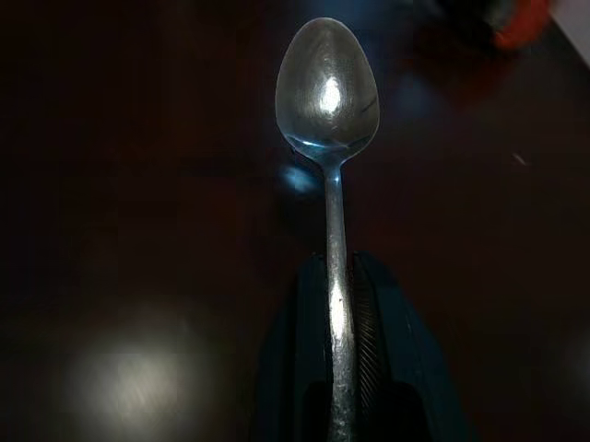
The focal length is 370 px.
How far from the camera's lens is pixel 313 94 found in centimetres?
13.3

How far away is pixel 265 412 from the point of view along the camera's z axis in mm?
63

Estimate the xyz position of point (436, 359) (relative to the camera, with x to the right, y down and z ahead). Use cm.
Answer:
(2.7, 2.8, 7.0)

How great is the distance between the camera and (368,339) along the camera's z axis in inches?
3.30

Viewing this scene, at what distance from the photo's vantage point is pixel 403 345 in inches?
2.85

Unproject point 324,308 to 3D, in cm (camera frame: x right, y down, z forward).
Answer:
(0.7, 2.1, 8.2)

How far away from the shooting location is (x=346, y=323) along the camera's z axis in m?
0.093

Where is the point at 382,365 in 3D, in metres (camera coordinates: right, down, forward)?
(0.017, 0.030, 0.073)

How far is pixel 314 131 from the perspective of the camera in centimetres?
13.1

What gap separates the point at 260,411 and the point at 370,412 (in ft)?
0.080

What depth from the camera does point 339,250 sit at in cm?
10.5

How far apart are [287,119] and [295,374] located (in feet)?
0.304

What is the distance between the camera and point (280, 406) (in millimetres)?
64

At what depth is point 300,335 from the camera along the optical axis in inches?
2.91
